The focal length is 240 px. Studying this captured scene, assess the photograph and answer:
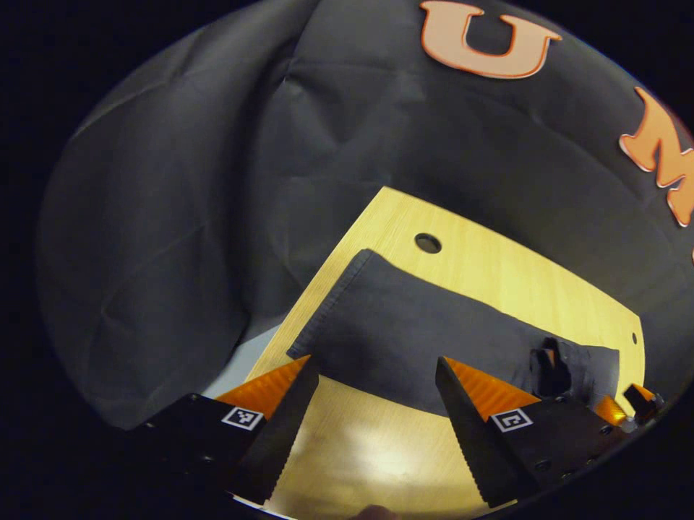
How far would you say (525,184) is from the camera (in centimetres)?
40.2

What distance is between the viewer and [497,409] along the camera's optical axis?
0.06 m

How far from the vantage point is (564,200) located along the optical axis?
0.35 m

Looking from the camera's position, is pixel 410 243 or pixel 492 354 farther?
pixel 410 243

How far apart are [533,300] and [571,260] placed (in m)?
0.29

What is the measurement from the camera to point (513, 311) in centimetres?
32.8

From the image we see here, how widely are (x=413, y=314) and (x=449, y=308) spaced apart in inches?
2.42

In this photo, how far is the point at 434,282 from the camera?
35.4 cm

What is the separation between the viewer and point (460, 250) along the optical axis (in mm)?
418

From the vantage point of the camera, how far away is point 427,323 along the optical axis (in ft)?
0.97

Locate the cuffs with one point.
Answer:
(332,302)

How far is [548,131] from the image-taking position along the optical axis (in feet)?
0.92

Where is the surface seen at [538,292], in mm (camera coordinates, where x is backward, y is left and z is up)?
(-364, -403, -79)

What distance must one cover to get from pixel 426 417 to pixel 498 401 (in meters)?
0.20

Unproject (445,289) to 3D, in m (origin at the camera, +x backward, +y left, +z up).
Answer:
(-0.340, -0.155, -0.054)

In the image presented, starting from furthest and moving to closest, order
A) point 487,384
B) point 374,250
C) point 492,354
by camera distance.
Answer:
point 374,250
point 492,354
point 487,384

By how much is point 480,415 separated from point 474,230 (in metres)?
0.50
